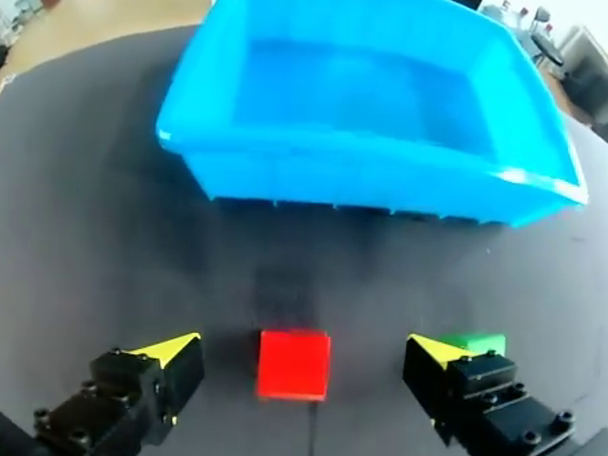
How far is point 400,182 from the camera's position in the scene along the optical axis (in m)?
0.123

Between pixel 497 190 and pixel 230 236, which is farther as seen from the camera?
pixel 230 236

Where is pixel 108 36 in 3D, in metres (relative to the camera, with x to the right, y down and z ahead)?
(-0.227, -0.227, 0.212)

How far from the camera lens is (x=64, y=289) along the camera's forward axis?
0.133 m

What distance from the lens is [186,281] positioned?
0.474ft

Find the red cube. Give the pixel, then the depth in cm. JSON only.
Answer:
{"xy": [293, 365], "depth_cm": 11.0}

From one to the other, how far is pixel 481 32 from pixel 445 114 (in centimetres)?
9.1

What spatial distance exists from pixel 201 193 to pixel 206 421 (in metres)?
0.133

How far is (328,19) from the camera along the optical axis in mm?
177

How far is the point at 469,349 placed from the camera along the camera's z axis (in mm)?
114

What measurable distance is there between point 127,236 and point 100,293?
0.134 ft

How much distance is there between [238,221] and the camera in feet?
0.513

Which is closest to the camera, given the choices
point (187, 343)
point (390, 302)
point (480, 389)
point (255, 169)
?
point (480, 389)

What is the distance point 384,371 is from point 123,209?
0.185m

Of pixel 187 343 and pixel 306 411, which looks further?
pixel 306 411

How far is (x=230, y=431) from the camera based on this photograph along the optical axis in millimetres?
120

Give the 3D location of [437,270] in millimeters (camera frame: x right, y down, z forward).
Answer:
(81, 25, 155)

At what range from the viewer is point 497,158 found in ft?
0.594

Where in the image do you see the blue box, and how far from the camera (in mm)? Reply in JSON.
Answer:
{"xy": [370, 110], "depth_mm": 181}
